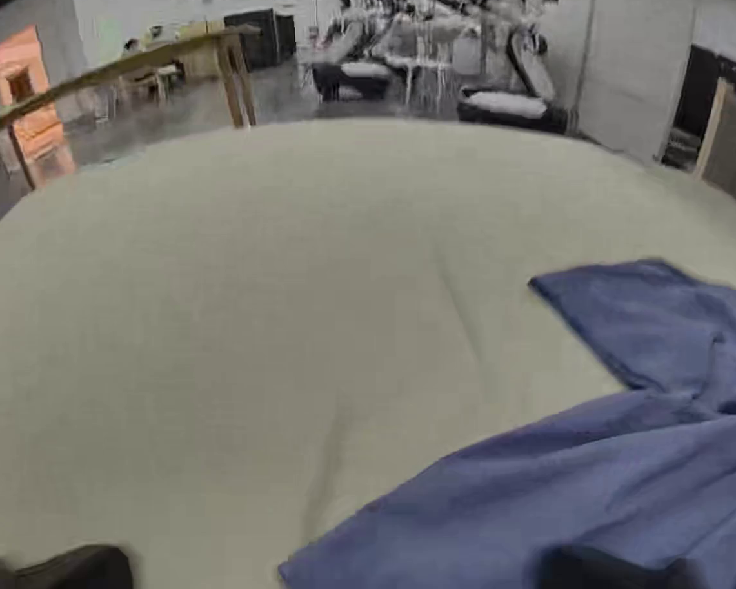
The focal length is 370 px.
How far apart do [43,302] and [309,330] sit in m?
0.315

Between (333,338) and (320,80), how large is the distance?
11.432 ft

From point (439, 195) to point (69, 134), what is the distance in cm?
703.0

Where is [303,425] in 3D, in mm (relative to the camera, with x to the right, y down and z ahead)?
(-36, 73, 194)

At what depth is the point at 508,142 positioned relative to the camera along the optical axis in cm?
69.2

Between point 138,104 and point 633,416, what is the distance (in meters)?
6.974

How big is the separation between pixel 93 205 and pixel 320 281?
488 mm

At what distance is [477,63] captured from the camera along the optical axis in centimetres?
400.3

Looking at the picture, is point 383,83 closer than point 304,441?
No

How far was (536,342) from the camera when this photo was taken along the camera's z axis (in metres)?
0.250

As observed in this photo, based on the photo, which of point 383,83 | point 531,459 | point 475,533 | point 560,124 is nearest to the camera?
point 475,533

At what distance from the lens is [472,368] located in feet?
0.755

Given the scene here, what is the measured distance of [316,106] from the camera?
3195 mm

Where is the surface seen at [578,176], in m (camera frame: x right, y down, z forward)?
(0.371, -0.224, 0.575)

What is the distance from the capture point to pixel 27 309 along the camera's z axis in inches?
11.55

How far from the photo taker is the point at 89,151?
10.671 feet

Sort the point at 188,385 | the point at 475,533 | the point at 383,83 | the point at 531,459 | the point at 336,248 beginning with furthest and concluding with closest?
1. the point at 383,83
2. the point at 336,248
3. the point at 188,385
4. the point at 531,459
5. the point at 475,533

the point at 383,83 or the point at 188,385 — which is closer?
the point at 188,385

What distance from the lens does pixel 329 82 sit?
3.052 meters

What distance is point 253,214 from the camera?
0.405 m

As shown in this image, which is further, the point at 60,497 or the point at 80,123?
the point at 80,123

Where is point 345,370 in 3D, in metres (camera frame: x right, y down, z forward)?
(-0.014, 0.048, 0.226)

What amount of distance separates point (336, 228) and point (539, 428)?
0.871 feet
